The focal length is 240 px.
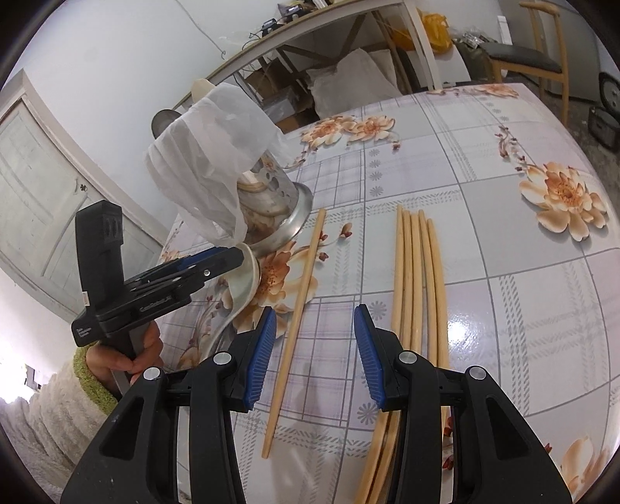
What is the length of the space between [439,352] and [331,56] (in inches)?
75.68

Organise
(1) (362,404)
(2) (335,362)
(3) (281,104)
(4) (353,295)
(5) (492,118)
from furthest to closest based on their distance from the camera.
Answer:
1. (3) (281,104)
2. (5) (492,118)
3. (4) (353,295)
4. (2) (335,362)
5. (1) (362,404)

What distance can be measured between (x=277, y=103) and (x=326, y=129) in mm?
856

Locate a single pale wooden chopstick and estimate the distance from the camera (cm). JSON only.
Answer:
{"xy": [297, 318], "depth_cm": 19.0}

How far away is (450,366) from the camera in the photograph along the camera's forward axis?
118 millimetres

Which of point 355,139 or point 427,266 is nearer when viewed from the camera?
point 427,266

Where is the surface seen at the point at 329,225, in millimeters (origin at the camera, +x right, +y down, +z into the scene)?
(12, -29, 235)

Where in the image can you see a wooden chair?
[543,58]

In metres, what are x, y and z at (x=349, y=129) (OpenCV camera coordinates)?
(0.050, -0.190, 0.324)

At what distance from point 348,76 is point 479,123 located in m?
1.15

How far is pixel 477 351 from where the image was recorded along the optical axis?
0.11 metres

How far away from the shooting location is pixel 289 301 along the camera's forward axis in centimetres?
20.6

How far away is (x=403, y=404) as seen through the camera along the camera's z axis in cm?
6.4

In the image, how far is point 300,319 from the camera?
189 mm

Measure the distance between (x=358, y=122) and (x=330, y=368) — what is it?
13.28 inches

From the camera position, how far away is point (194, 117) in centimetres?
14.2

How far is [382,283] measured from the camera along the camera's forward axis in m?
0.17

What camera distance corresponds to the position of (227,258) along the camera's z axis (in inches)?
7.82
